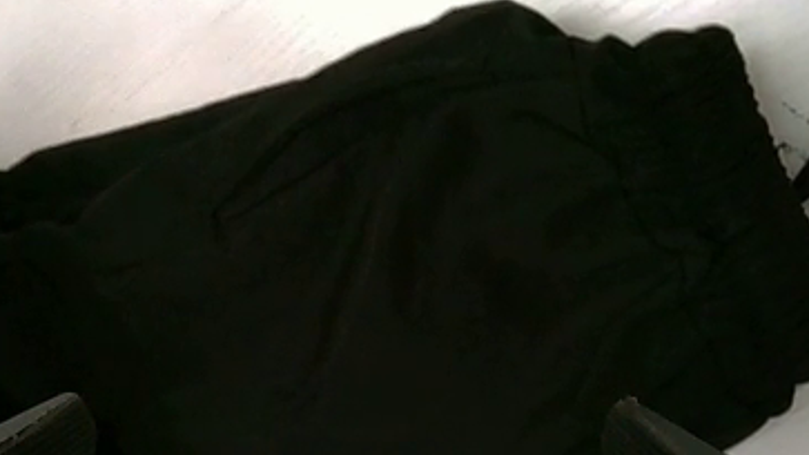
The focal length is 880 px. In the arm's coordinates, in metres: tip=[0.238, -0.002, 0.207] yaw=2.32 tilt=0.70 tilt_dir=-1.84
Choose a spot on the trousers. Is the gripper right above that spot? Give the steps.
Trousers: pixel (382, 322)
Where the gripper would land: (546, 239)
Offset right in the picture ≈ -0.056 m
Offset up in the picture ≈ -0.035 m
Picture right, in the arm's axes = (cos(yaw), sin(yaw)) = (cos(2.32), sin(2.32)) = (-0.681, 0.732)
Picture up, in the arm's axes = (-sin(yaw), cos(yaw)) = (-0.732, -0.681)
Move = offset right × picture right + offset up × picture up = -0.056 × (-0.681, 0.732) + (-0.035) × (-0.732, -0.681) = (0.064, -0.017) m
Target = tip + move = (0.238, -0.002) + (0.064, -0.017) = (0.302, -0.019) m
Length of the move = √(0.064² + (-0.017)²) = 0.066 m
Lined up (within 0.02 m)? 0.066 ≥ 0.02, so no
